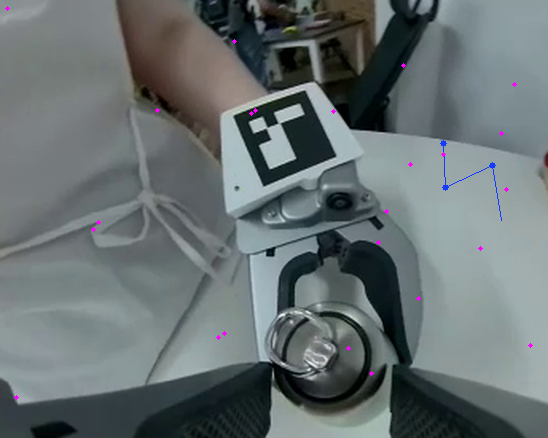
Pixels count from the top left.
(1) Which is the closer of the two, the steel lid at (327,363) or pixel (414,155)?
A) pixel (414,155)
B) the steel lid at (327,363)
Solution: B)
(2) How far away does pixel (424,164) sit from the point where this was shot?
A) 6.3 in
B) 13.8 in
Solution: B)
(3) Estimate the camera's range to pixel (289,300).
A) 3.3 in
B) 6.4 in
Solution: B)
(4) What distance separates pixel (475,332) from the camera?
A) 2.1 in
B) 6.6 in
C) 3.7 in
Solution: B)
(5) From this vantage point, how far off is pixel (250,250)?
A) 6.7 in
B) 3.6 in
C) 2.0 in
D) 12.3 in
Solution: A)
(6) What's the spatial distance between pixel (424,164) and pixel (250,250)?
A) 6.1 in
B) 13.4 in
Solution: B)
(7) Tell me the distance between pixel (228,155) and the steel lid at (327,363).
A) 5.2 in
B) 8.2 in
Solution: A)
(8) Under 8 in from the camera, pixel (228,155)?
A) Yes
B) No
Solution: A)
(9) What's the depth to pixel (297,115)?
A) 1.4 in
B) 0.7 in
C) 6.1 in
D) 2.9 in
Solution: C)
